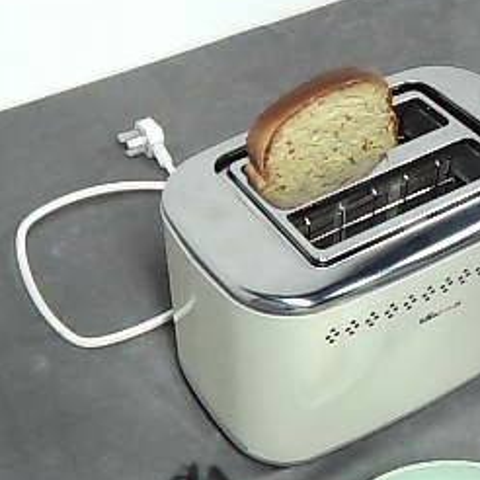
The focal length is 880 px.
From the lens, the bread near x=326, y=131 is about 21.2 inches away.
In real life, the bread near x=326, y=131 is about 3.9 inches long.
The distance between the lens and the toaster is 19.1 inches.
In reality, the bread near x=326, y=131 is 2.5 inches wide.
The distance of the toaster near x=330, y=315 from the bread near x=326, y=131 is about 4.8 inches.
